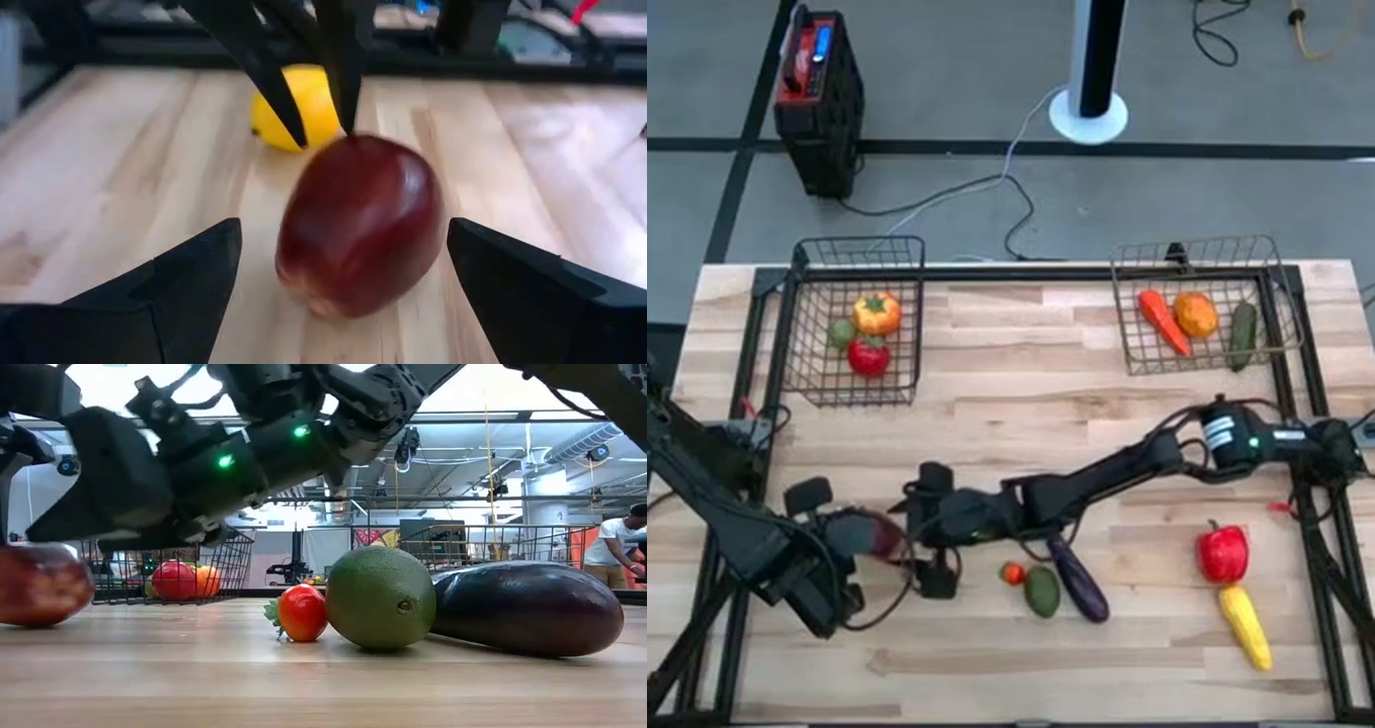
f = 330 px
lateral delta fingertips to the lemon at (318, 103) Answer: Estimate: 0.013 m left.
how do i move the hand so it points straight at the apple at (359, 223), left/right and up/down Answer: That's 0.002 m right and 0.001 m up.
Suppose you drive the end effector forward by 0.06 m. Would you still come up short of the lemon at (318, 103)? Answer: yep
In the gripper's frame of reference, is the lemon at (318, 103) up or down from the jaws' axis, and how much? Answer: Shift 0.028 m up to line up.
